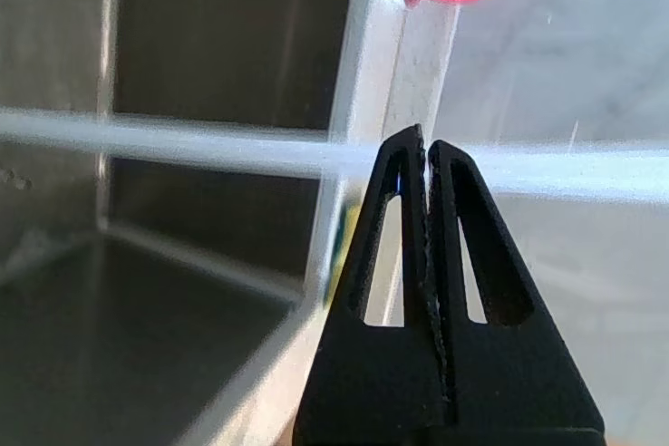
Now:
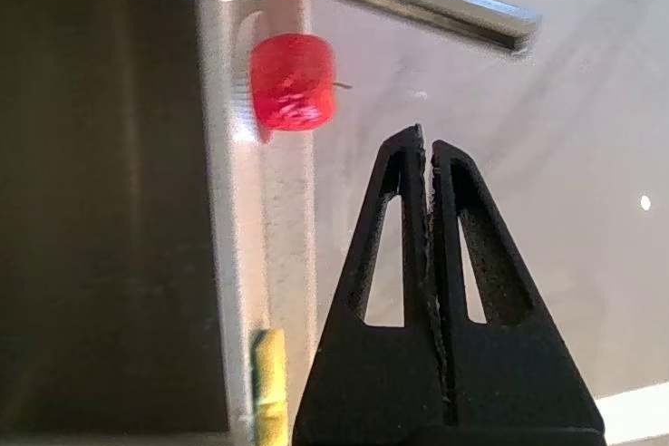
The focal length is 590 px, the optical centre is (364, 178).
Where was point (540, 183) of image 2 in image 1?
out of view
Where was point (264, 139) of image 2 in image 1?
[407, 2]
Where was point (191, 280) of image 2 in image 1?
[306, 117]
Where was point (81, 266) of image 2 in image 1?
[213, 79]
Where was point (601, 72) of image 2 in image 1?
out of view
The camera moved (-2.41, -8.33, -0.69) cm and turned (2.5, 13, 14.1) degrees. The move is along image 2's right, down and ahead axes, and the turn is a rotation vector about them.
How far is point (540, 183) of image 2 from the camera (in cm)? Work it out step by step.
Match in image 1: out of view, so can't triangulate
Estimated depth: about 59.3 cm
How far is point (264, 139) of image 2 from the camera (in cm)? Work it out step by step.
Match in image 1: (407, 2)
Lens distortion: small
Without the rotation = (407, 2) rotated by (-2.5, -13, -14.1) degrees = (232, 38)
Disparity in y = 38 - 139 = -101 px
Pixels from centre = 38 - 178 = -140 px
Depth = (focal length * move down - pixels from centre * move ahead) / disparity = (590 * (-8.33) - (-140) * (-0.69)) / (-101) = (-4914.7 - 96.6) / (-101) = -5011.3 / (-101) = 49.6 cm
